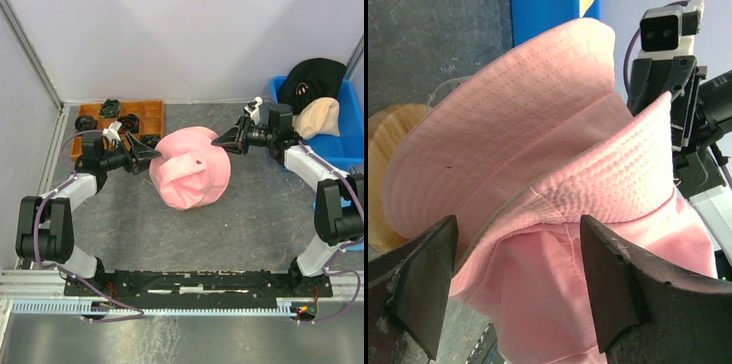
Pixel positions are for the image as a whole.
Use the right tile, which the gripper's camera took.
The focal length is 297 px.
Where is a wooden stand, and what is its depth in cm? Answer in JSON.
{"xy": [368, 189], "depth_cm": 23.7}
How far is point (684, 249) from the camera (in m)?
0.188
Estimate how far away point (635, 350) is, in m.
0.078
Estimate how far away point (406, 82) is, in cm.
29.8
